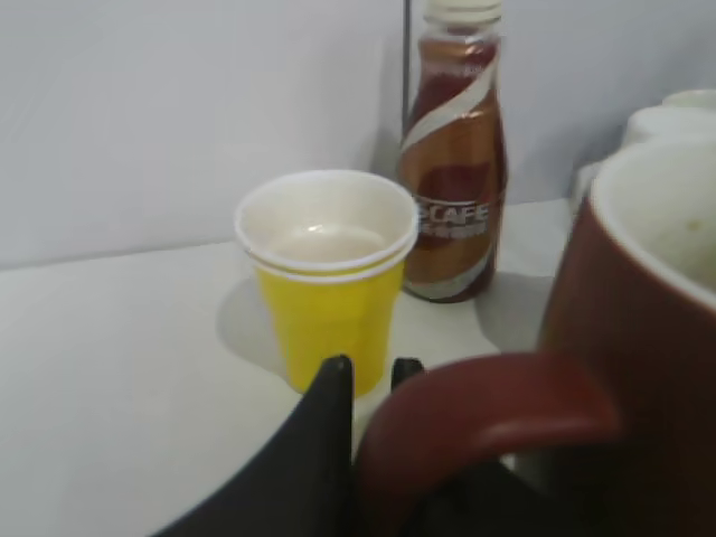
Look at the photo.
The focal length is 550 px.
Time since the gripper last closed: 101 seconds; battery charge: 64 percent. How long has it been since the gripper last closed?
It has been 101 seconds since the gripper last closed.
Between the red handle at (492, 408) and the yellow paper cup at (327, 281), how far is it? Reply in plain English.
Approximately 0.130 metres.
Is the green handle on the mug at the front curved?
The handle is curved, but it is dark red rather than green.
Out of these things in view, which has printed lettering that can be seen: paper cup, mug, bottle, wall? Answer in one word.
Bottle
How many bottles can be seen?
There is one bottle in view.
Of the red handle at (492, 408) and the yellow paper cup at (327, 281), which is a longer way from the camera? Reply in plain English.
The yellow paper cup, it's more distant.
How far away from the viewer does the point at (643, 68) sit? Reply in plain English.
It's roughly 0.357 metres from the lens.
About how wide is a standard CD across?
A standard CD is about 12 centimetres across.
